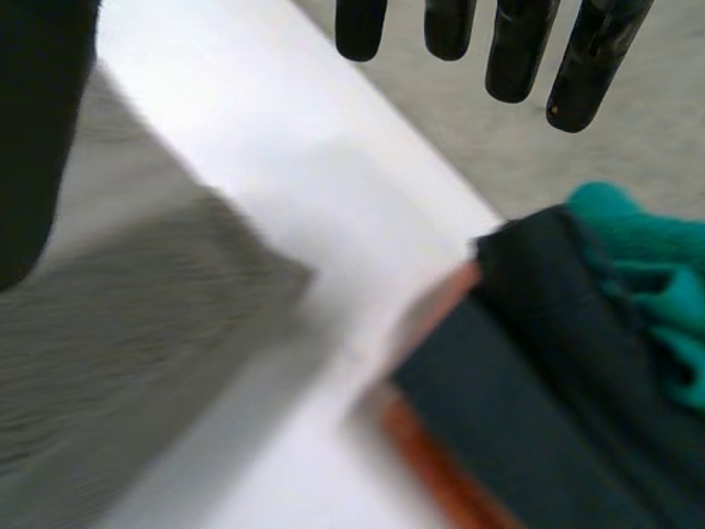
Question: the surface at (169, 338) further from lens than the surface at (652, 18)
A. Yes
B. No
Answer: B. No

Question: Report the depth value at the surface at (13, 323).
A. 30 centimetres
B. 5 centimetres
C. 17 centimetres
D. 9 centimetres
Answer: C. 17 centimetres

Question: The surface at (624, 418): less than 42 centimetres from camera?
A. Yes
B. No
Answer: A. Yes

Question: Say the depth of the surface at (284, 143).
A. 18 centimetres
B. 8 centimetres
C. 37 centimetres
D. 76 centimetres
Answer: C. 37 centimetres

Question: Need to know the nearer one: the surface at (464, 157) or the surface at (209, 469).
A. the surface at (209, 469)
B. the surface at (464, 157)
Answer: A. the surface at (209, 469)

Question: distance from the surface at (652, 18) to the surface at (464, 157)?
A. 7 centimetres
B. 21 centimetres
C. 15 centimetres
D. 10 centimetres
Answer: B. 21 centimetres

